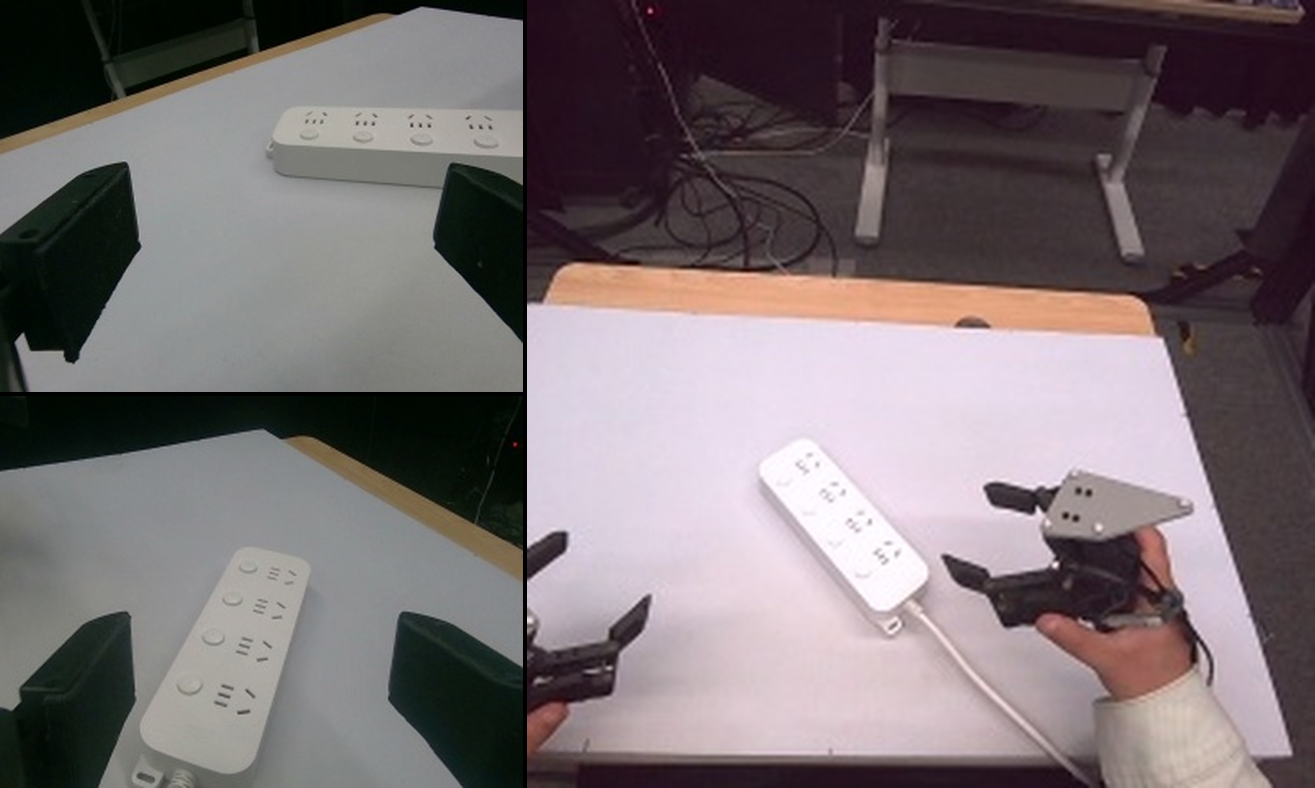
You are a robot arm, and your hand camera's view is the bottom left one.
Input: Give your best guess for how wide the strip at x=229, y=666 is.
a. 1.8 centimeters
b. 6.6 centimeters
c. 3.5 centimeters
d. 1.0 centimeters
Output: b
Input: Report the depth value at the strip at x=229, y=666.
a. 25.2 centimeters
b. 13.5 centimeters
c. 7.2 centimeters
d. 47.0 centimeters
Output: a
